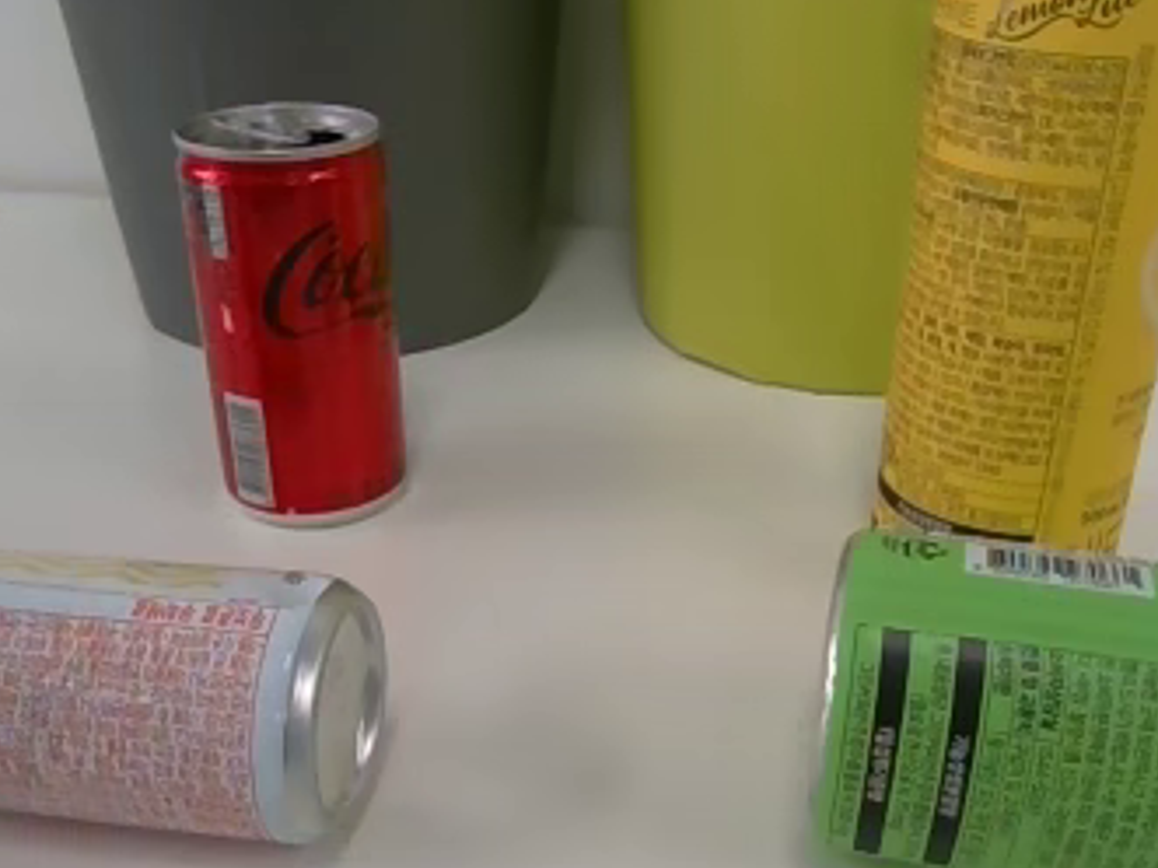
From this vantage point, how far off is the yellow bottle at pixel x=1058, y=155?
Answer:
Approximately 0.29 meters.
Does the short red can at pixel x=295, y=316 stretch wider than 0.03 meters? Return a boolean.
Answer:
True
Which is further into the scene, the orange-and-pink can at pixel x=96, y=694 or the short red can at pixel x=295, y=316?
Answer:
The short red can.
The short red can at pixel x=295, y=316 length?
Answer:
Approximately 0.11 meters.
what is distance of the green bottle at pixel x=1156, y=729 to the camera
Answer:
Approximately 0.23 meters.
